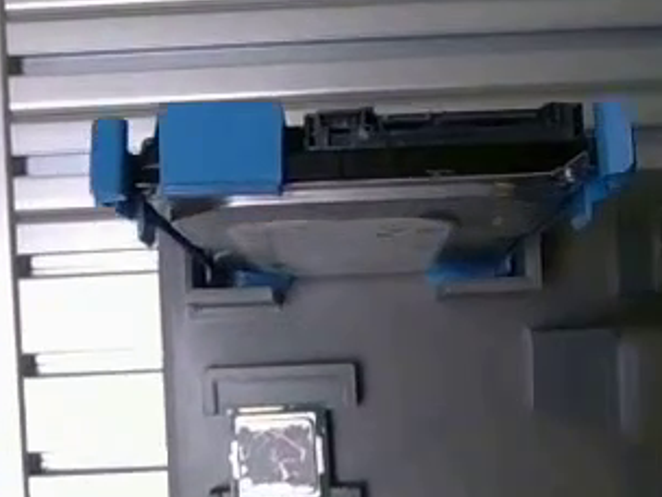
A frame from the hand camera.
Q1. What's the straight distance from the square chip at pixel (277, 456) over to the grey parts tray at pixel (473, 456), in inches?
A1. 3.0 in

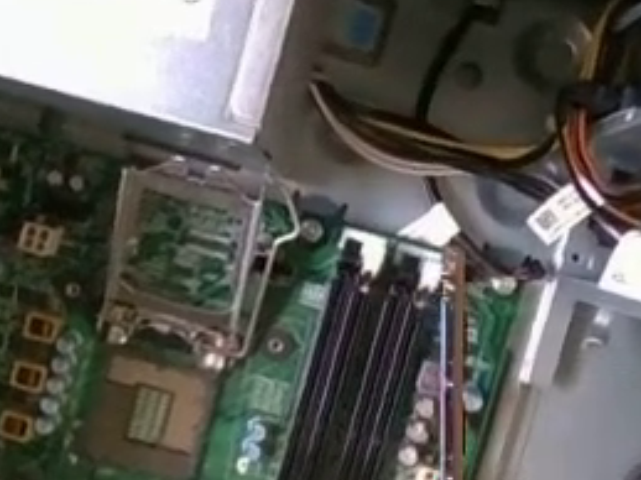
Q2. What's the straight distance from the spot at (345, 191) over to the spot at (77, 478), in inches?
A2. 5.6 in

